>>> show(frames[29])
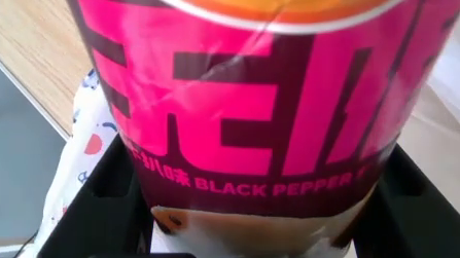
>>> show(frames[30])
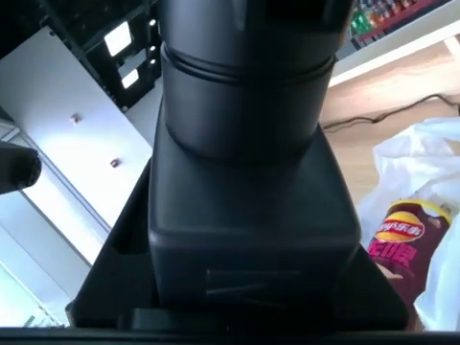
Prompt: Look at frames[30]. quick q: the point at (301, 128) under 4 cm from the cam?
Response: no

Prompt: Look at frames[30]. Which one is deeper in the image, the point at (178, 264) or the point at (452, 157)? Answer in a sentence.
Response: Seen from the camera, of the point at (452, 157) and the point at (178, 264) the further one is the point at (452, 157).

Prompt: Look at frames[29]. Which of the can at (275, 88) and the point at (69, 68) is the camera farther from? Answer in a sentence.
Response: Between the can at (275, 88) and the point at (69, 68), the greater distance from the camera belongs to the point at (69, 68).

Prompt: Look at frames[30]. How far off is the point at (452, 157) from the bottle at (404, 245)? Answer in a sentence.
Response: distance from the bottle at (404, 245) to the point at (452, 157) is roughly 16.0 cm

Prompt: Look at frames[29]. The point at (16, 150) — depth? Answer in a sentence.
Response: The point at (16, 150) has a depth from the camera of 127.0 cm.

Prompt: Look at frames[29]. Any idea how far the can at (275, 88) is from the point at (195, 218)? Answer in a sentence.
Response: The vector from the can at (275, 88) to the point at (195, 218) has a length of 4.0 cm.

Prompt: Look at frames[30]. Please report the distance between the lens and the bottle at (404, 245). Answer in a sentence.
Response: The depth of the bottle at (404, 245) is 34.9 cm.

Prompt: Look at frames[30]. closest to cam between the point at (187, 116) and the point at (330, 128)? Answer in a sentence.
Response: Between the point at (187, 116) and the point at (330, 128), the one more in the foreground is the point at (187, 116).

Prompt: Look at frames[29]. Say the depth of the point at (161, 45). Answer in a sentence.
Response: Relative to the camera, the point at (161, 45) sits at a depth of 4.8 cm.

